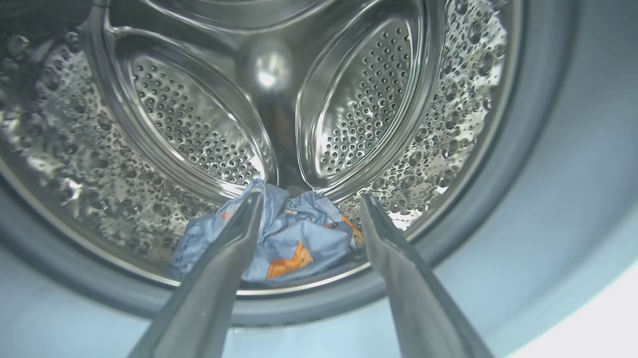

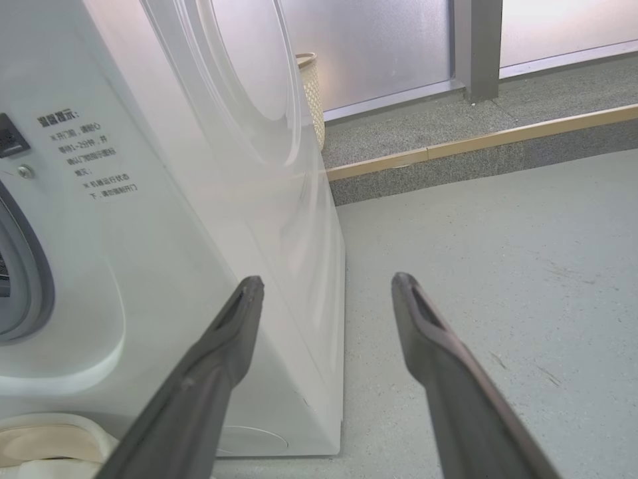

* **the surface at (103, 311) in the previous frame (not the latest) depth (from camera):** 0.171 m.
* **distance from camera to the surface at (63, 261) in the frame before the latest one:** 0.171 m.
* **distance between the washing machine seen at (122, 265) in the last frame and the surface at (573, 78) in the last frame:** 1.246 m.
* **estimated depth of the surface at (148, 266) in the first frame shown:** 0.222 m.
